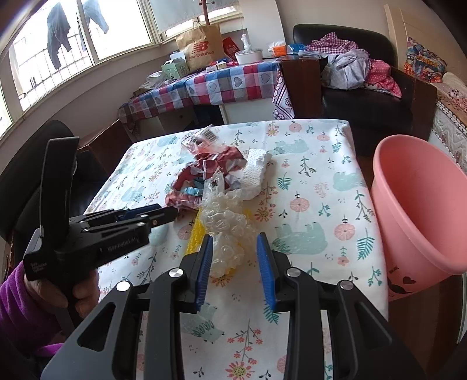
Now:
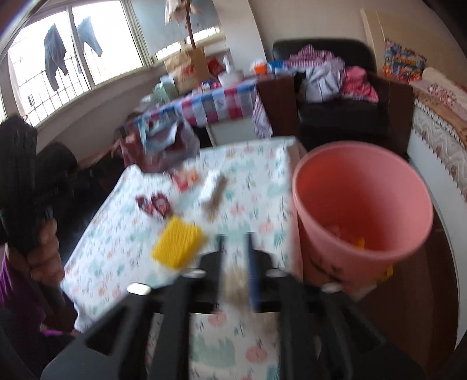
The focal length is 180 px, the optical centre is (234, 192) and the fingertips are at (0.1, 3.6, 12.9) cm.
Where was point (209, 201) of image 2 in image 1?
[257, 188]
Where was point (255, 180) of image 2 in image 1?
[314, 165]
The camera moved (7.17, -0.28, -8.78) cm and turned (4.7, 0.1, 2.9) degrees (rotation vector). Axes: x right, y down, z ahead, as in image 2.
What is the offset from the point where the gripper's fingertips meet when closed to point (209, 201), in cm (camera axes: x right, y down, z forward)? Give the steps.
Same point in image 1: (257, 188)
Lens distortion: small
With the camera's turn undone = (257, 188) rotated by (-4.7, -0.1, -2.9) degrees = (257, 202)
Shift in x = 257 - 209 = 48 px
Pixels from centre = 257 - 234 = 23 px
Depth = (focal length * move right - pixels from centre * move ahead) / shift = (180 * 7.17 - 23 * (-8.78)) / 48 = (1290.6 - (-201.94)) / 48 = 1492.54 / 48 = 31.1 cm
Right of the camera = (x - centre x) * depth / focal length = (209 - 234) * 31.1 / 180 = -4.3 cm
Down from the camera = (y - centre y) * depth / focal length = (201 - 192) * 31.1 / 180 = 1.6 cm
Offset = (right, down, depth) - fingertips = (-4.3, 1.6, 31.1) - (0.1, 3.6, 12.9) = (-4.4, -2.0, 18.2) cm
Would the fingertips close on that exact spot? no
